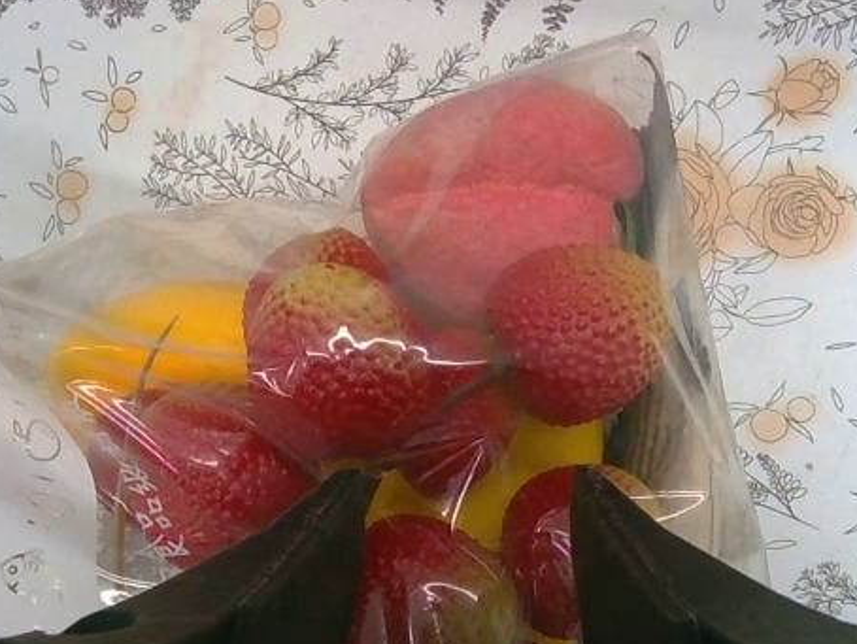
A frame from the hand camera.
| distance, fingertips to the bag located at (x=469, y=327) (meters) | 0.036 |
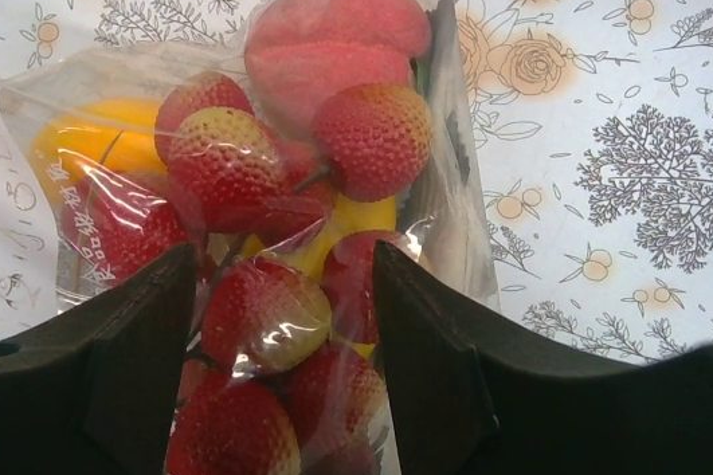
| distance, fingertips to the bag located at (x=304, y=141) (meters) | 0.034 |
